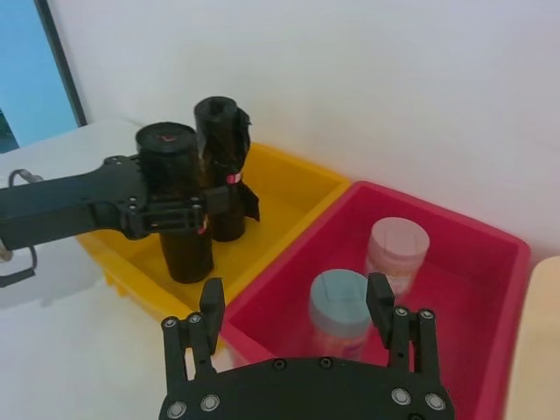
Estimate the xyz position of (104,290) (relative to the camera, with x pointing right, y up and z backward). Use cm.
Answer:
(-18.1, -8.3, -35.0)

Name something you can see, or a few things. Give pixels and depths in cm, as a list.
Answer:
- pink lid [397,245]: 29.3 cm
- blue-grey lid [340,302]: 24.4 cm

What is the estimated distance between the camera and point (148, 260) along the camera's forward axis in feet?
1.244

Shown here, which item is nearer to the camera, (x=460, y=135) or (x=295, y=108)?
(x=460, y=135)

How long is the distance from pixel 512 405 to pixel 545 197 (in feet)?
0.624

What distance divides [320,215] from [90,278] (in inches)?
9.88

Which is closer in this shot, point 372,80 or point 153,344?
point 153,344

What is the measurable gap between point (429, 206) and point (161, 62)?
43.7 centimetres

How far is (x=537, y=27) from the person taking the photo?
249 mm

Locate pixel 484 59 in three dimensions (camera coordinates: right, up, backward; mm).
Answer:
(166, 123, -279)

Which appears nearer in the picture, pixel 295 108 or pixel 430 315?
pixel 430 315

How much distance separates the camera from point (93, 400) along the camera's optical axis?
0.273 meters

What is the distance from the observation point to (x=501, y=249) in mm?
325

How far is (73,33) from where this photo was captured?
0.635 metres

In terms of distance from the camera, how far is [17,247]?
8.49 inches

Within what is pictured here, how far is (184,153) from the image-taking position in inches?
9.30

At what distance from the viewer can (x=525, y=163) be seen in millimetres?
297

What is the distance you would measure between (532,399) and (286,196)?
31.4 centimetres
